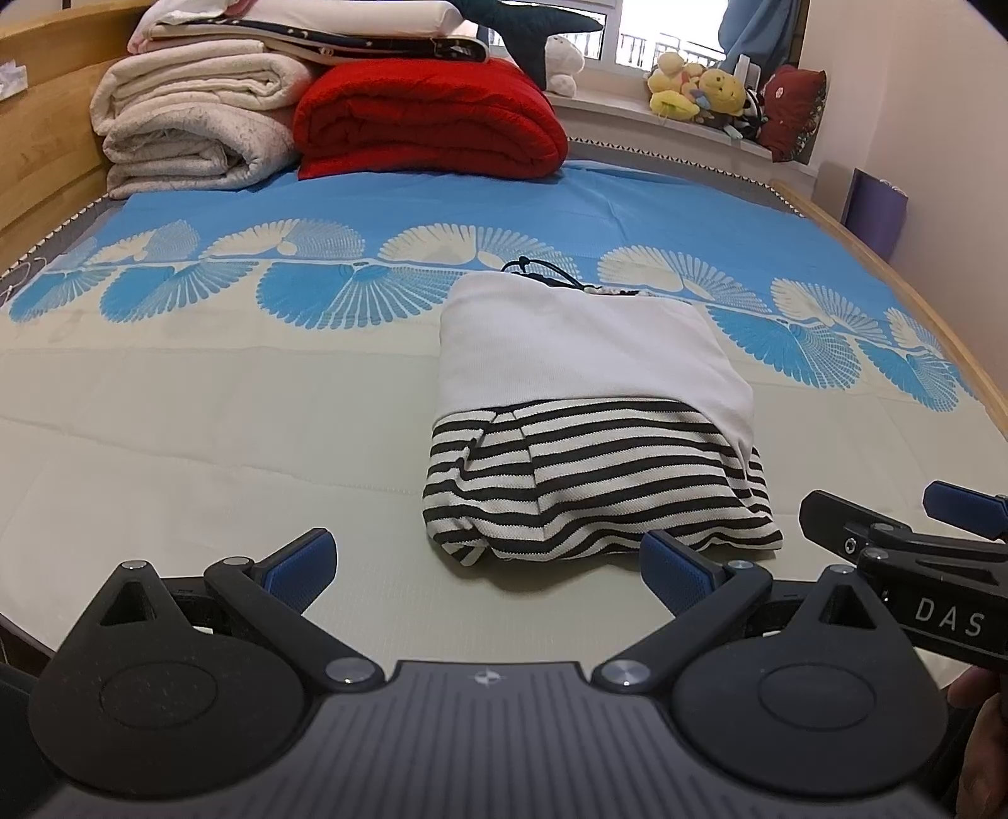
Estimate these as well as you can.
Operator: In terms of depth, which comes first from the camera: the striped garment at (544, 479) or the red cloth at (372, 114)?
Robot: striped garment
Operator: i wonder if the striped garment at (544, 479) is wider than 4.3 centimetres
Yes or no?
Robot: yes
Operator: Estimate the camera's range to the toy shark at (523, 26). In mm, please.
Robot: 789
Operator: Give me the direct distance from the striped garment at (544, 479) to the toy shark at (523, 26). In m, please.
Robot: 1.069
